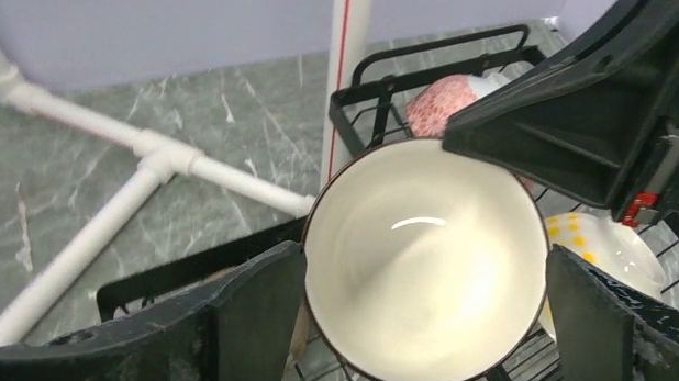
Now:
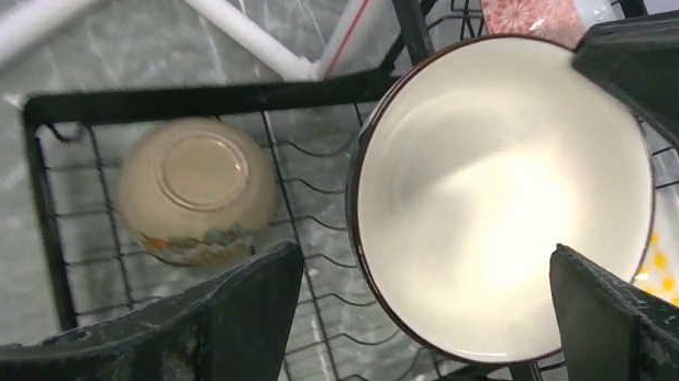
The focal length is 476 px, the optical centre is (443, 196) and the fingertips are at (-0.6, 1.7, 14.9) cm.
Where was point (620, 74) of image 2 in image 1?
[476, 144]
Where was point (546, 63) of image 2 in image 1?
[427, 152]
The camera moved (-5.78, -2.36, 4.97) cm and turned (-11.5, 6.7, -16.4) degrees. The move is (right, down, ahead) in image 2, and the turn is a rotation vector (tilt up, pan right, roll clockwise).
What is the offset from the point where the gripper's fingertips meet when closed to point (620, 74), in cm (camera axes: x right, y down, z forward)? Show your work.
Match in image 1: (476, 144)
Lens distortion: small
Corrected for the turn = (476, 144) rotated by (11.5, -6.7, 16.4) degrees = (449, 49)
Disparity in x = 449 - 620 = -171 px
Pixels from centre = 449 - 443 = 6 px
Depth = (focal length * move right - pixels from centre * move ahead) / disparity = (476 * (-5.78) - 6 * 4.97) / (-171) = (-2751.28 - 29.82) / (-171) = -2781.1 / (-171) = 16.3 cm
Right of the camera = (x - centre x) * depth / focal length = (620 - 443) * 16.3 / 476 = 6.1 cm
Down from the camera = (y - centre y) * depth / focal length = (74 - 196) * 16.3 / 476 = -4.2 cm
From the fingertips = (right, down, depth) - fingertips = (6.1, -4.2, 16.3) - (-0.6, 1.7, 14.9) = (6.7, -5.9, 1.4) cm
Between the fingers? no
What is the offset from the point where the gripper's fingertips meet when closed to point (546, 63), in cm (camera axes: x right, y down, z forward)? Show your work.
Match in image 1: (427, 152)
Lens distortion: small
Corrected for the turn = (427, 152) rotated by (11.5, -6.7, 16.4) degrees = (397, 42)
Disparity in x = 397 - 546 = -149 px
Pixels from centre = 397 - 443 = -46 px
Depth = (focal length * move right - pixels from centre * move ahead) / disparity = (476 * (-5.78) - (-46) * 4.97) / (-149) = (-2751.28 - (-228.62)) / (-149) = -2522.66 / (-149) = 16.9 cm
Right of the camera = (x - centre x) * depth / focal length = (546 - 443) * 16.9 / 476 = 3.7 cm
Down from the camera = (y - centre y) * depth / focal length = (63 - 196) * 16.9 / 476 = -4.7 cm
From the fingertips = (right, down, depth) - fingertips = (3.7, -4.7, 16.9) - (-0.6, 1.7, 14.9) = (4.3, -6.4, 2.0) cm
Between the fingers? no
